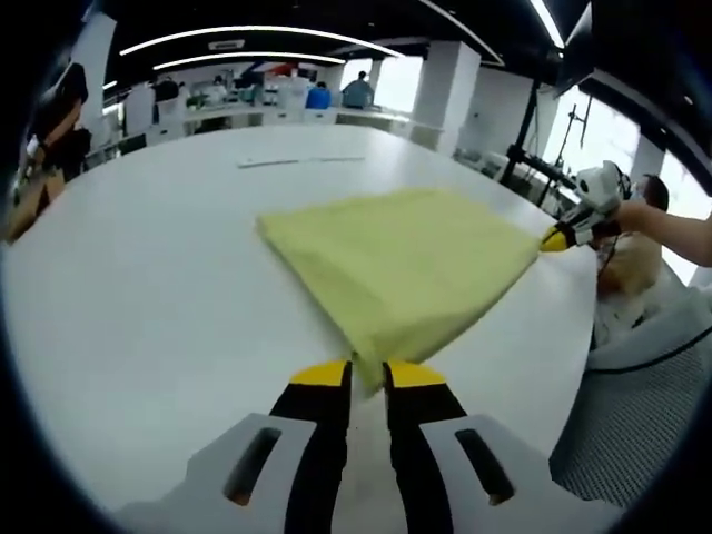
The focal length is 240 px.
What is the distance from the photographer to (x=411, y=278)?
0.202 metres

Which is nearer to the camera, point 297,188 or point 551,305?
point 551,305

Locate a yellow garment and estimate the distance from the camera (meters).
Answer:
(401, 267), 0.211 meters

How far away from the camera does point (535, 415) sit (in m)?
0.112

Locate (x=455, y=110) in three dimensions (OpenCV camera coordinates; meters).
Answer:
(1.638, -2.776, 3.462)

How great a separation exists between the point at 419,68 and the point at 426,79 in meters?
0.825

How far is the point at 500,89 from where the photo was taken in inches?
127.33

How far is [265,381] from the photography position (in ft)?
0.382

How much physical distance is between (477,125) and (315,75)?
3717 millimetres

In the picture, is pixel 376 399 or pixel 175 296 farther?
pixel 175 296

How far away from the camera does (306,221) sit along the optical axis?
24.8cm

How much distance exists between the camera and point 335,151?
54.3 cm

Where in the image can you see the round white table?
(145,289)

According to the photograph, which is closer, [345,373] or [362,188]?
[345,373]

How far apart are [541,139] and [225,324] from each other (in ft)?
16.349

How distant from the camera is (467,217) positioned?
0.344 metres

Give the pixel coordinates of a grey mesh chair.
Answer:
(634, 422)

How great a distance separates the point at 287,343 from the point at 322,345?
0.074ft

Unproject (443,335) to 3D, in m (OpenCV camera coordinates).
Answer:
(0.057, 0.054, 0.162)

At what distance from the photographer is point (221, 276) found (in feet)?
0.562
